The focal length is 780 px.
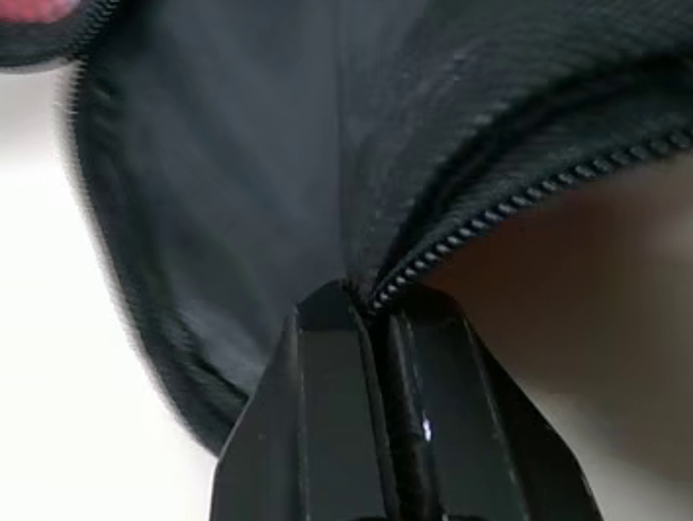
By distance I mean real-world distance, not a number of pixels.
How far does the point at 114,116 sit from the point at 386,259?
0.098 meters

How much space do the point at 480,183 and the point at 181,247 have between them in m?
0.076

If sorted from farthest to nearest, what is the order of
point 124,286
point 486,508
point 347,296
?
point 124,286, point 347,296, point 486,508

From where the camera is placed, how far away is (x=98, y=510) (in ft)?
0.479

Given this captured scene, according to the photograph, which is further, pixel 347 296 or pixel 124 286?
pixel 124 286

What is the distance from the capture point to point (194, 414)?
131mm

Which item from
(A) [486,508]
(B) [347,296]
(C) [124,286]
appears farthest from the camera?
(C) [124,286]

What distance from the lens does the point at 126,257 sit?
14.5 cm

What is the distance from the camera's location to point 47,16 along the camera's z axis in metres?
0.160

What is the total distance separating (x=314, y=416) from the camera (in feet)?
0.222

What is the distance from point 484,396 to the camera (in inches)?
2.84

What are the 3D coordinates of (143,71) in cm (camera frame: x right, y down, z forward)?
(-4.3, -4.0, 15.9)

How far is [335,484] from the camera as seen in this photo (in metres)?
0.062

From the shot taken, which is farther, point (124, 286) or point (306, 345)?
point (124, 286)

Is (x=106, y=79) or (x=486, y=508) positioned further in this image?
(x=106, y=79)

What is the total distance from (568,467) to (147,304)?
89mm

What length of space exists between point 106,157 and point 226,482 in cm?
10.7

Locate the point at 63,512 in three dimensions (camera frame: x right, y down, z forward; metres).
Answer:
(-0.056, 0.050, 0.150)

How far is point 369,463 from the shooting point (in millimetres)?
65

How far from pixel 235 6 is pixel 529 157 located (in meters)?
0.094

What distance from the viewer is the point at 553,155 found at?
0.243 feet

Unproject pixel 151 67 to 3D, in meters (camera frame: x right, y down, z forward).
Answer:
(-0.041, -0.040, 0.158)
